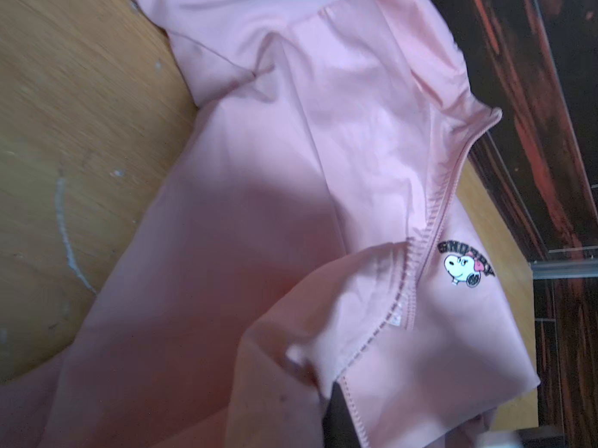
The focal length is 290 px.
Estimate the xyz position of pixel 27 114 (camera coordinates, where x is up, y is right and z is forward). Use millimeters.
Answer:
(48, -127, 147)

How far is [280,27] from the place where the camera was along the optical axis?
205 mm

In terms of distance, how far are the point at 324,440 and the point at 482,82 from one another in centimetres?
56.0

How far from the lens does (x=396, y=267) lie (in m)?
0.10

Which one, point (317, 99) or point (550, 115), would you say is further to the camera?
point (550, 115)

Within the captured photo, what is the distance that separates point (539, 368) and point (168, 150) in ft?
2.96

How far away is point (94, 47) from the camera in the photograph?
0.558 ft

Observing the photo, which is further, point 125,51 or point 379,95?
point 379,95

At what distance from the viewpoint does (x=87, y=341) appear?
0.451 ft

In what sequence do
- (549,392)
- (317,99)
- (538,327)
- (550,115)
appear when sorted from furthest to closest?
(538,327), (549,392), (550,115), (317,99)

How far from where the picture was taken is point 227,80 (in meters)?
0.19

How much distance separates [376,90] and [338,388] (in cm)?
24.4

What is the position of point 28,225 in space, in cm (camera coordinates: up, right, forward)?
(-0.1, -12.2, 13.9)

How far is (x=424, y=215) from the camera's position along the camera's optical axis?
0.28 m

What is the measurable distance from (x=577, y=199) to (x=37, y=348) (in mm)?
816

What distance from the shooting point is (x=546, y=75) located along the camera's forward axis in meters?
0.42

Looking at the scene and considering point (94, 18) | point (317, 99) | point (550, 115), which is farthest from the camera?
point (550, 115)

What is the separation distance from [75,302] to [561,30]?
58.3cm

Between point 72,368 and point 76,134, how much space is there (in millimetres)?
106

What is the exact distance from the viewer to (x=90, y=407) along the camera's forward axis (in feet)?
0.43

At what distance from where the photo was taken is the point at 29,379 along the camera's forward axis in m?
0.13

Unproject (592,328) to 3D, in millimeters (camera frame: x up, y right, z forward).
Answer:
(-231, 691, 633)

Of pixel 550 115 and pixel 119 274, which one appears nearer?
pixel 119 274
